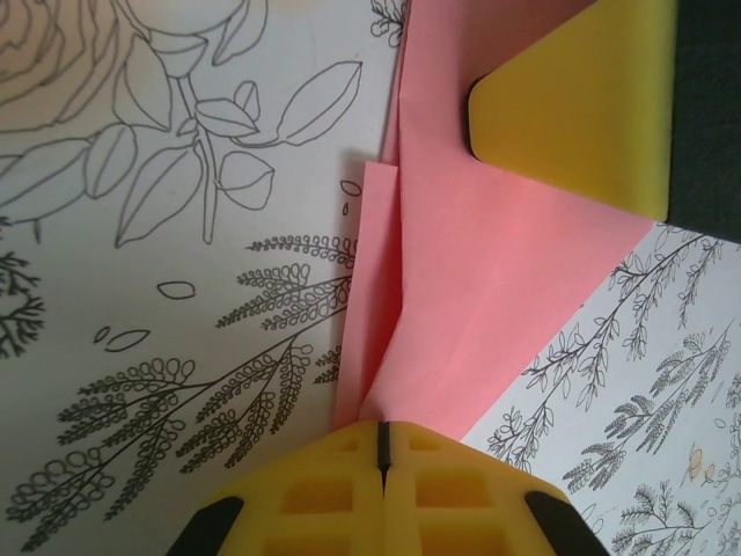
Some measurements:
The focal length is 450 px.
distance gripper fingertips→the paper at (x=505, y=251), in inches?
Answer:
2.0 inches.
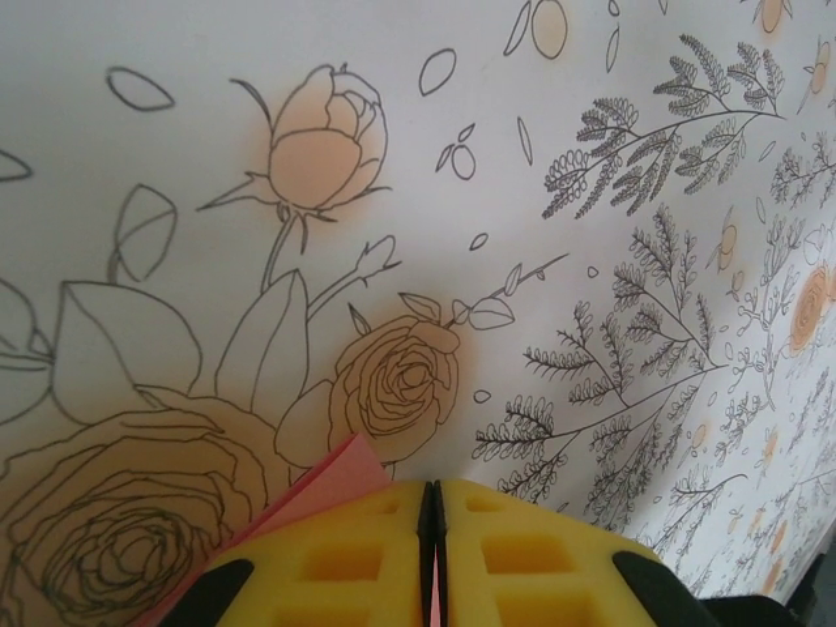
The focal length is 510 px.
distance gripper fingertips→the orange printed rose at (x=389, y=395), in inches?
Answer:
1.0 inches.
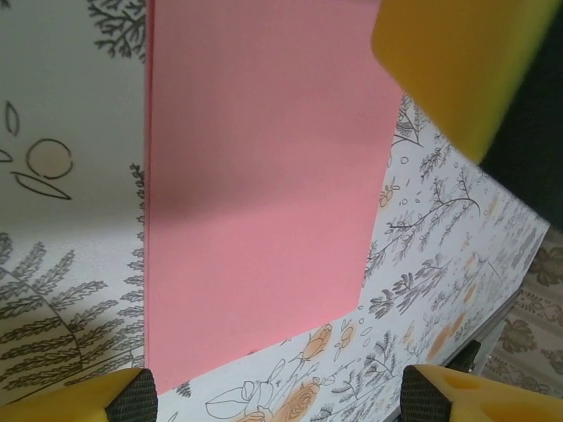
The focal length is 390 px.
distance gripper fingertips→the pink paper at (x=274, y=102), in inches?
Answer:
2.7 inches.
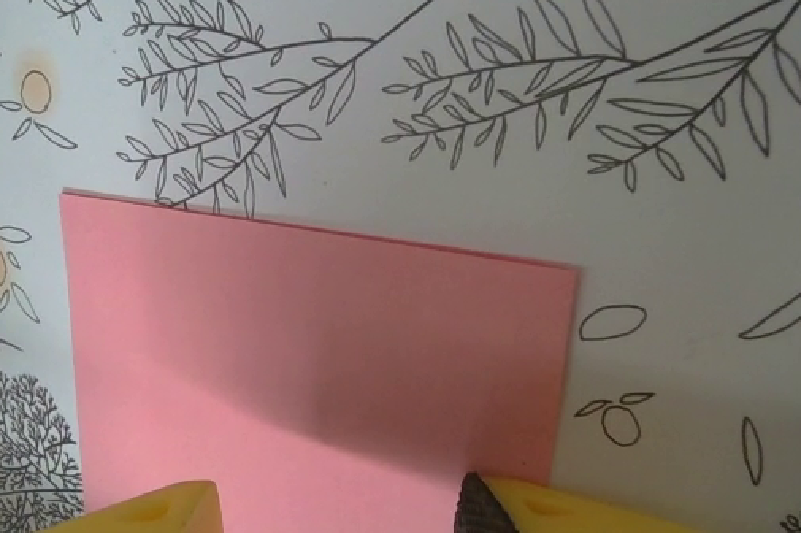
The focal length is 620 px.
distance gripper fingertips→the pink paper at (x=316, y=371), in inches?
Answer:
0.8 inches.
